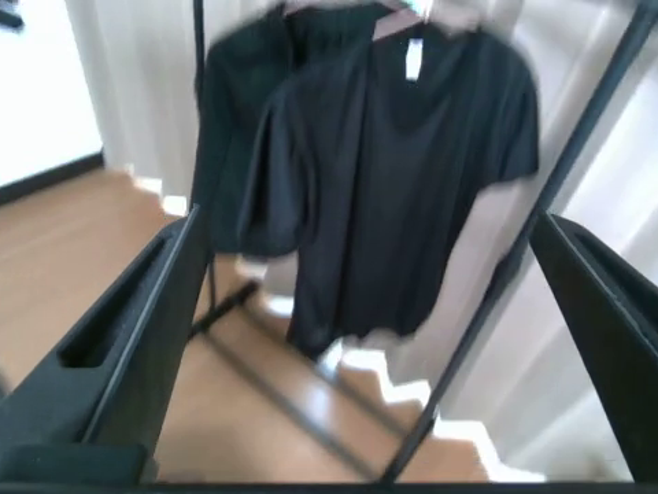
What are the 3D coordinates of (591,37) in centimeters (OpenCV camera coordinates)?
(36.2, -28.9, 59.6)

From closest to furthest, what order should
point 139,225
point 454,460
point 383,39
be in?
point 383,39
point 454,460
point 139,225

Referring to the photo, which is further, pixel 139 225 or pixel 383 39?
pixel 139 225

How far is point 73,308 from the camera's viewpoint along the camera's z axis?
135.3 cm

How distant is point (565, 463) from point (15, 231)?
6.048ft

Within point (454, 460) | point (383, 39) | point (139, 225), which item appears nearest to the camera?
point (383, 39)

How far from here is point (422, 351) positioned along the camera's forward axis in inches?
52.37

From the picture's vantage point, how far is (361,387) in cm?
127.5

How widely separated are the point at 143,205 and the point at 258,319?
66.3 centimetres

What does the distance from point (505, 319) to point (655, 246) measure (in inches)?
13.73

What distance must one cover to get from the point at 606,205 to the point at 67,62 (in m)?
1.689

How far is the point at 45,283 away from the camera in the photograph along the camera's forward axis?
1.397m

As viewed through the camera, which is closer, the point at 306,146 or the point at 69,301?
the point at 306,146

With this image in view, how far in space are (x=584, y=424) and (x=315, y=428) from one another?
65.9cm

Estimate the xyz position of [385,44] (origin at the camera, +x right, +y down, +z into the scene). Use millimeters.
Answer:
(81, -291, 631)

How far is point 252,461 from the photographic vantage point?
3.669 feet

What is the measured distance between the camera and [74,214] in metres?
1.597

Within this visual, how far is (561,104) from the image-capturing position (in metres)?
0.676

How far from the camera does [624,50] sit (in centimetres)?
44.2

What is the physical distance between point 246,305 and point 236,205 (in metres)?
0.652

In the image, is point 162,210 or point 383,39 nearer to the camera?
point 383,39

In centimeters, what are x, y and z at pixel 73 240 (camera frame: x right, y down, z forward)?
(-87.9, -2.2, 152.1)

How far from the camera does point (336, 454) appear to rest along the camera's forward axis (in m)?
1.146
